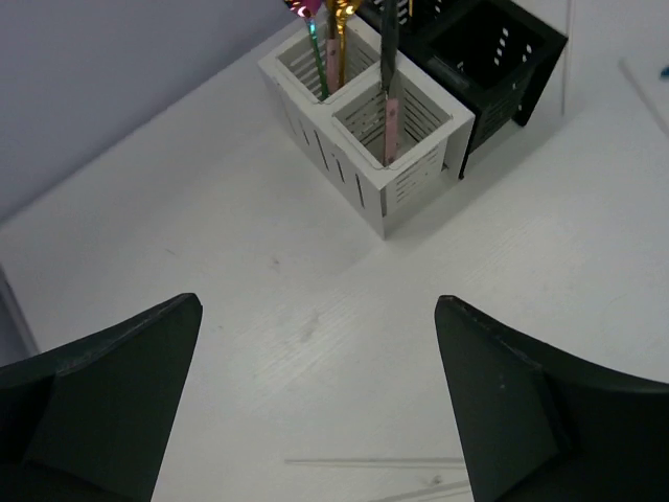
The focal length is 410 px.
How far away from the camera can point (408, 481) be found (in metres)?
0.384

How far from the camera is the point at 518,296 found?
0.413 m

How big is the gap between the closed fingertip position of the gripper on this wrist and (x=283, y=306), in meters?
0.314

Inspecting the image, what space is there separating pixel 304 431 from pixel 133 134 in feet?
1.493

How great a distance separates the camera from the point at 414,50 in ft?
1.210

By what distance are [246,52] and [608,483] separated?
0.638 meters

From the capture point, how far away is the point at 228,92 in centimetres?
56.1

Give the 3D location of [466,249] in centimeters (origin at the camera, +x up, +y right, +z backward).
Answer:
(0.8, 14.6, -43.7)

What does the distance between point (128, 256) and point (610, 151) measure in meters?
0.578

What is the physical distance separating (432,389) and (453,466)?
0.234 feet

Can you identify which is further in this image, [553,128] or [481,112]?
[553,128]

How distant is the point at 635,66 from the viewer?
0.461 meters

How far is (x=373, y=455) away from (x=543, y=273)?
0.819ft

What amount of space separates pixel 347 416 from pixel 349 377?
0.039 meters

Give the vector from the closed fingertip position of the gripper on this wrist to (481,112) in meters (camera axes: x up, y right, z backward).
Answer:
(0.142, 0.136, -0.201)

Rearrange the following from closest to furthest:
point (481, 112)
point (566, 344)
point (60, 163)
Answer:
1. point (481, 112)
2. point (566, 344)
3. point (60, 163)

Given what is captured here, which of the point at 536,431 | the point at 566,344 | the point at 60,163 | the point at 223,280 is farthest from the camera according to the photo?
the point at 60,163

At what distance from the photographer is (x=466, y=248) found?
0.438 metres

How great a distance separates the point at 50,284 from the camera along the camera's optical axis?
0.525 m

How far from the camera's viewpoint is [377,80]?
0.367m

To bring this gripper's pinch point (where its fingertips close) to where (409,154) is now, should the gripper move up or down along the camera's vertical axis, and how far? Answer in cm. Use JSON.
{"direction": "up", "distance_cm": 10.3}

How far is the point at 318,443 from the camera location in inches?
16.09

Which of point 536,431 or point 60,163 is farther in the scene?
point 60,163

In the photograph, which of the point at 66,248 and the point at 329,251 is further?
the point at 66,248

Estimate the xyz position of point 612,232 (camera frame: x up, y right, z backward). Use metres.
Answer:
(0.025, 0.288, -0.414)

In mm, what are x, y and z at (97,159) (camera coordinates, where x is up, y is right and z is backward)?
(136, -323, -562)

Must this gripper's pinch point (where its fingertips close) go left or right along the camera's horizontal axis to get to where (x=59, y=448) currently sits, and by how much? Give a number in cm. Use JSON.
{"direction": "left", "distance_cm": 4.4}
